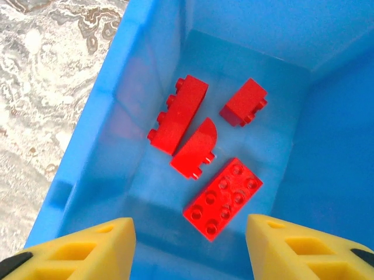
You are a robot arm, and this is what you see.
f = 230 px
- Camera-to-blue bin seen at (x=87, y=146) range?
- About 9.8 centimetres from the camera.
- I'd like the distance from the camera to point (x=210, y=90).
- Estimated at 21.4 centimetres.
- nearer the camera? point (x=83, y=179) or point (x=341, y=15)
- The closer one is point (x=83, y=179).
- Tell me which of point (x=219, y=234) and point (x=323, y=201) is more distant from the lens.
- Point (x=219, y=234) is farther.
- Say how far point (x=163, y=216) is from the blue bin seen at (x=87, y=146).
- roughly 12.2 centimetres
